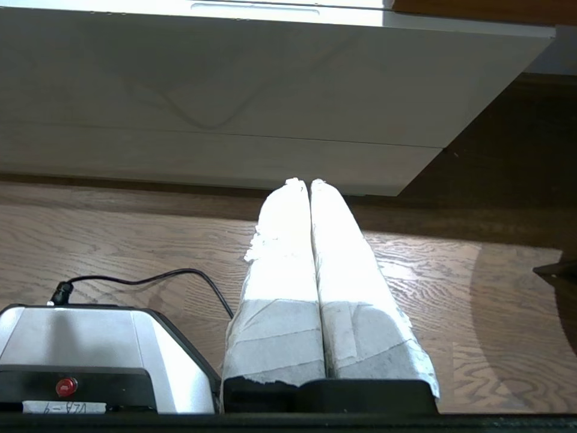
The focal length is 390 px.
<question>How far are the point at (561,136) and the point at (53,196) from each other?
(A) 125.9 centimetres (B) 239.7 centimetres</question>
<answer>(A)</answer>
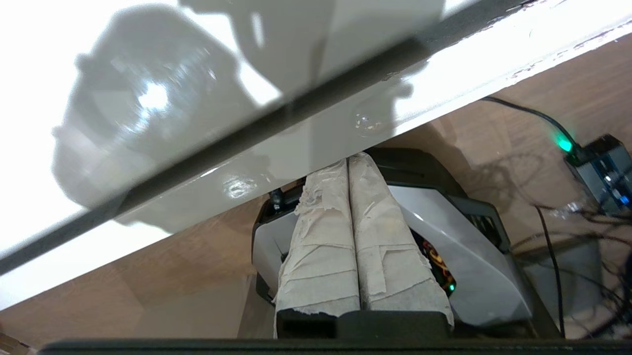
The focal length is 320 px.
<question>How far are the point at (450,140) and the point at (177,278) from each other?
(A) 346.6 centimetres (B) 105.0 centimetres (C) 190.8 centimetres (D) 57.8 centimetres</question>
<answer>(B)</answer>
